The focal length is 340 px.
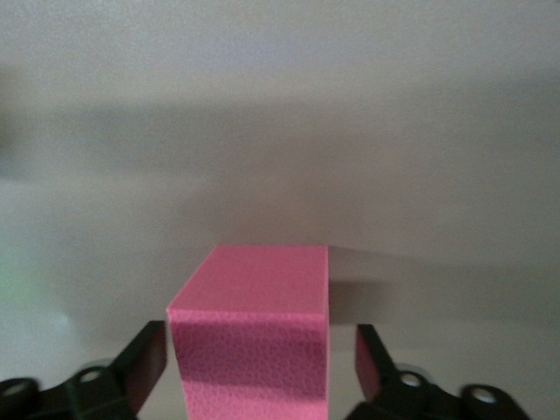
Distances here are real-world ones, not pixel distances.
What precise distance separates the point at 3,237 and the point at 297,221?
175 mm

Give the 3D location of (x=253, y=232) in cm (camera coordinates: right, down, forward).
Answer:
(-1.5, 0.9, 17.3)

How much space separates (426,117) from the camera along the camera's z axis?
5.33 inches

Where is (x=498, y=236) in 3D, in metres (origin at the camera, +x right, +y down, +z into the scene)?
(0.100, 0.011, 0.156)

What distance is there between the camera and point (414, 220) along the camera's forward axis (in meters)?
0.158

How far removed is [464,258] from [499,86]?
0.079 metres

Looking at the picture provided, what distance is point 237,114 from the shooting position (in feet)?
0.477

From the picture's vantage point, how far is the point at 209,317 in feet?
0.398

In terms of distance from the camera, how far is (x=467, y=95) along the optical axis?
0.426 ft

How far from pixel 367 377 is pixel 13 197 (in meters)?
0.200

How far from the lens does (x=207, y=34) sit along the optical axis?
0.434 feet

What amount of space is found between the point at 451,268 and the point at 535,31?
10.3 centimetres

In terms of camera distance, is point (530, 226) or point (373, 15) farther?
point (530, 226)

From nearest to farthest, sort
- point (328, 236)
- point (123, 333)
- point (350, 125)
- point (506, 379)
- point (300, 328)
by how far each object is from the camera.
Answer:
point (300, 328), point (350, 125), point (328, 236), point (506, 379), point (123, 333)

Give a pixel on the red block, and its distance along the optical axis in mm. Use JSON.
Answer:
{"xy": [254, 346], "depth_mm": 123}

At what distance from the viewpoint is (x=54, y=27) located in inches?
5.47

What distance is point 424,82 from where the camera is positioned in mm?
130

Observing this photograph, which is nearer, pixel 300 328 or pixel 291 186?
pixel 300 328
